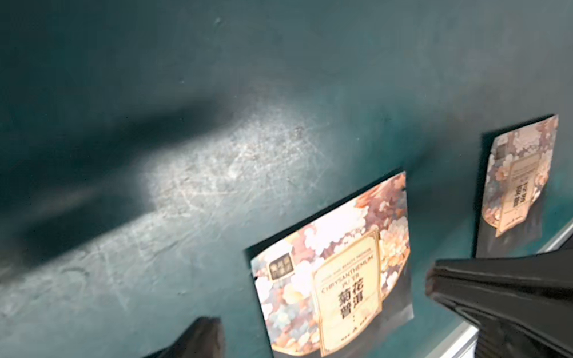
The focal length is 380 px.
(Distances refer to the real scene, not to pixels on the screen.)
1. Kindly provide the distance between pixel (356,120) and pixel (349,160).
0.6 in.
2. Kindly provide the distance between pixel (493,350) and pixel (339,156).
3.5 in.
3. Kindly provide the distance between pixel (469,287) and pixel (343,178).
2.8 in.
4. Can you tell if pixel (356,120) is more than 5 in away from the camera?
Yes.
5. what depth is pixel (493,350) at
3.4 in.
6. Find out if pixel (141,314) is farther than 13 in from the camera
No.
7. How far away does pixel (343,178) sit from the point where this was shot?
6.4 in.
